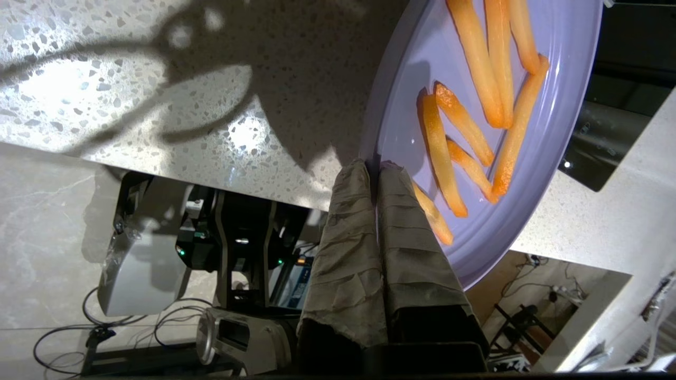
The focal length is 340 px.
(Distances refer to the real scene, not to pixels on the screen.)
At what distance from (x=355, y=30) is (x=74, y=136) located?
0.144 meters

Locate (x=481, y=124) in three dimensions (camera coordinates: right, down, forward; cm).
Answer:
(8.0, -3.9, 19.7)

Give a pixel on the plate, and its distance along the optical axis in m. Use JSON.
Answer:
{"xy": [560, 105], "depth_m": 0.225}

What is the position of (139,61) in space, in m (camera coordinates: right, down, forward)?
(-0.086, -0.057, 0.147)

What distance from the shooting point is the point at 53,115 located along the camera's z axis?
0.141m

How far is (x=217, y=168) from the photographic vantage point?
184 mm

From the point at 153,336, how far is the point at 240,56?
4.483 ft

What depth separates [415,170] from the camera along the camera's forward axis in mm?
172

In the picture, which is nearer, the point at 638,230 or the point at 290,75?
the point at 290,75

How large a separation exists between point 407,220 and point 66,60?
14.6 centimetres

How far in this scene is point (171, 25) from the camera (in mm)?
146

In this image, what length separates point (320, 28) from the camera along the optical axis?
0.176 m

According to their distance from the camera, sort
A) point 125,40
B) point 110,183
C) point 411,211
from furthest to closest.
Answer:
point 110,183
point 125,40
point 411,211

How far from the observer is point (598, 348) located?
0.699 meters

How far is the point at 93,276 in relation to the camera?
1029mm

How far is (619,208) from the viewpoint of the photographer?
454 mm

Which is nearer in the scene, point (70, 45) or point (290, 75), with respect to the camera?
point (70, 45)

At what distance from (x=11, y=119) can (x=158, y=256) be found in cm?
77.2
